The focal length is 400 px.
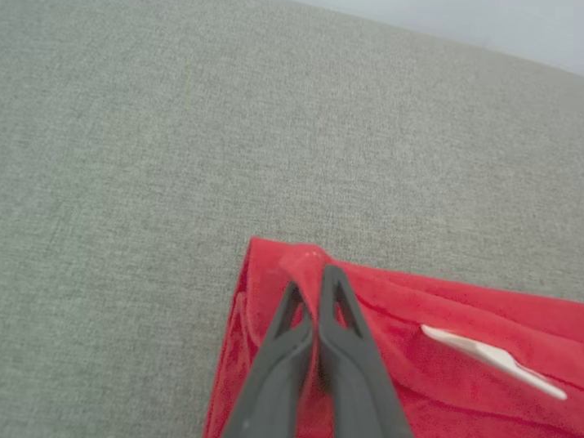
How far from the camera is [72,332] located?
0.136 metres

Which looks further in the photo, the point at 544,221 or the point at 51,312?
the point at 544,221

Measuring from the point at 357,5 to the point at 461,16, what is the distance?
0.116m

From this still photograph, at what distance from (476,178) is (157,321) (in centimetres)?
16.2

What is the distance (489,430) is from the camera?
0.131 m

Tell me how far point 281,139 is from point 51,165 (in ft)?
0.326

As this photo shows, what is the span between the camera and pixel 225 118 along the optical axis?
200 mm

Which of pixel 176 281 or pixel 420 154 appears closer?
pixel 176 281

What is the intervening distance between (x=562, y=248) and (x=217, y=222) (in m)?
0.158

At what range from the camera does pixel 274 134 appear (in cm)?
19.7

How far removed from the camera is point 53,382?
128mm

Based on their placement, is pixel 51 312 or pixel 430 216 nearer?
pixel 51 312

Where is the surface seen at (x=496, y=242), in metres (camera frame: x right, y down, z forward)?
(0.092, 0.011, 0.178)

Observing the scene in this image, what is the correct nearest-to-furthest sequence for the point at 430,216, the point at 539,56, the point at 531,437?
the point at 531,437
the point at 430,216
the point at 539,56

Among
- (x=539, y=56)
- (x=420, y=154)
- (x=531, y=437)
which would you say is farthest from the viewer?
(x=539, y=56)

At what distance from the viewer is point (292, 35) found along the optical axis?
0.829 feet

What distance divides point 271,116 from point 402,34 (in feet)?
0.436

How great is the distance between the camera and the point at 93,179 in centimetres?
17.0

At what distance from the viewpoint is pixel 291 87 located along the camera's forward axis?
0.220 meters

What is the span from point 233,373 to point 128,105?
137 mm

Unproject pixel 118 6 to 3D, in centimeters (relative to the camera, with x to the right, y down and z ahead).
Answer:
(-10.4, -12.8, 24.7)

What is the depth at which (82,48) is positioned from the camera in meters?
0.218

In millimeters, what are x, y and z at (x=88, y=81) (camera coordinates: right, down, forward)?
(-100, -68, 203)
